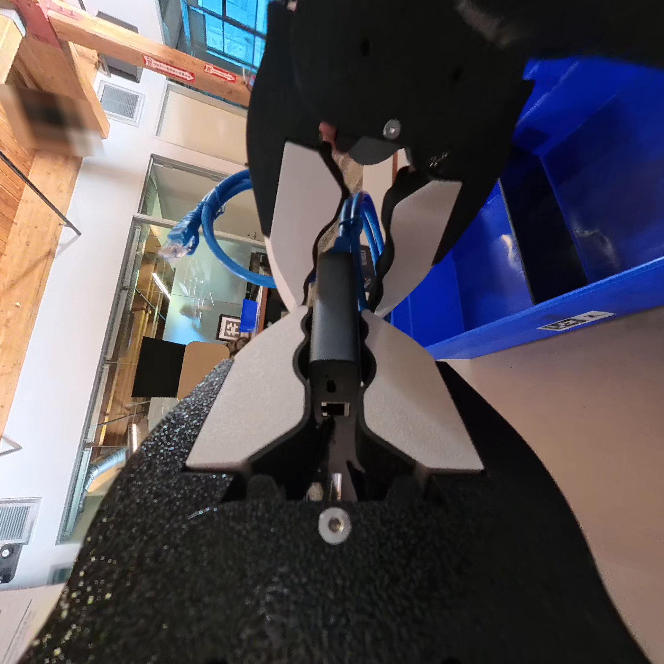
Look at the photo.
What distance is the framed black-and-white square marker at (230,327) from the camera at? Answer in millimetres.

approximately 2634 millimetres

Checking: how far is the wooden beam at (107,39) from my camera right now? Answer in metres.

approximately 2.557 metres

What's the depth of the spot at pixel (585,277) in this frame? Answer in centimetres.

approximately 23.6 centimetres

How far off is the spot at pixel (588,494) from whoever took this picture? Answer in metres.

approximately 0.218 metres

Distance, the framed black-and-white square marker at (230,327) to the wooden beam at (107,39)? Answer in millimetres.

approximately 2867 millimetres

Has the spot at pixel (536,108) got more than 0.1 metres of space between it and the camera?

yes

